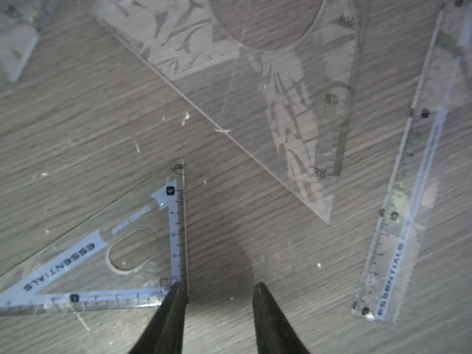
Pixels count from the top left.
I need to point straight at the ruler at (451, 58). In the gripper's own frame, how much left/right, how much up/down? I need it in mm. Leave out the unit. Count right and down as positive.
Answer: (107, -93)
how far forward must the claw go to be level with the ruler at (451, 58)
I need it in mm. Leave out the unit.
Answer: 47
